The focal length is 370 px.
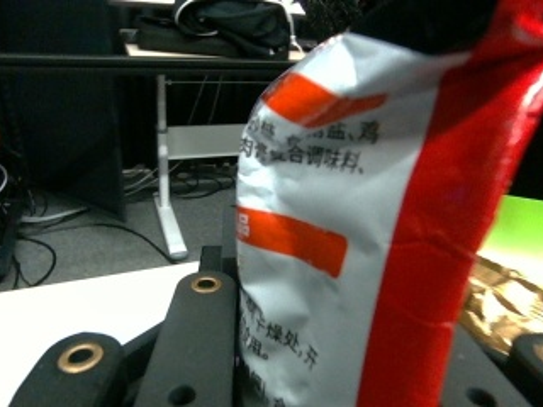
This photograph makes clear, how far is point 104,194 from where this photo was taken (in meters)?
1.368

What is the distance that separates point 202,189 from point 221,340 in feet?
6.098

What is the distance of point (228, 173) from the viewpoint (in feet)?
6.746

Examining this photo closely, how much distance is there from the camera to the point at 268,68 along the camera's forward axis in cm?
100.3

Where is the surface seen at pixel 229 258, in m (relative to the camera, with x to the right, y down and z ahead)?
(-0.011, 0.014, 0.094)

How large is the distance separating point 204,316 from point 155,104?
1.482 metres

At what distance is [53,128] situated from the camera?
1.295 meters

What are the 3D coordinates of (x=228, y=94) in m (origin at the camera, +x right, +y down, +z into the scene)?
(-0.202, -0.505, 1.692)

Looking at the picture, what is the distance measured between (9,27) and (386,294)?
1.547 m

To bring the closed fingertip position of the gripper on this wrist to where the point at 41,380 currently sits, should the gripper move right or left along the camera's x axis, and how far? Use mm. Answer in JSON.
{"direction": "left", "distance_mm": 39}

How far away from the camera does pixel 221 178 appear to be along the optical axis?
2.010 meters

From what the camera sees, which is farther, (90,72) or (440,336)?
(90,72)

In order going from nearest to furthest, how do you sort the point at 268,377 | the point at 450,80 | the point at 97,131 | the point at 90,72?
the point at 450,80 < the point at 268,377 < the point at 90,72 < the point at 97,131

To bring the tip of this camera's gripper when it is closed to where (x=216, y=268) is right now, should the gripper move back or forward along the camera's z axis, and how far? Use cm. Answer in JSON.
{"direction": "back", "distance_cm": 1.9}

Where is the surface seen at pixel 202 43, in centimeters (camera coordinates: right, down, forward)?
(-18.9, -43.9, 99.5)

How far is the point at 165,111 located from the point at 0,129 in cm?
66.0

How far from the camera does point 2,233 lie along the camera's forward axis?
1.260m

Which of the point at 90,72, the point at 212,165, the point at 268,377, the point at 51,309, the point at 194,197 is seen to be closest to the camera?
the point at 268,377

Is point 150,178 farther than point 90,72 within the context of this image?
Yes

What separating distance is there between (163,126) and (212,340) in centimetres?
148.6

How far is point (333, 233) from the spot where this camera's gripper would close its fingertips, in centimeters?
5.9

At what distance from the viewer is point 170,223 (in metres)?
1.552

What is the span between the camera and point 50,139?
1335 mm

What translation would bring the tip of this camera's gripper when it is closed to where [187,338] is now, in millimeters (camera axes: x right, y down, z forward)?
(-17, 18, -46)

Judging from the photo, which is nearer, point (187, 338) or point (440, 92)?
point (440, 92)

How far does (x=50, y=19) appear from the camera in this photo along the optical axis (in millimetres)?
1092

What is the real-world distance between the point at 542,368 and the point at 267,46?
43.16 inches
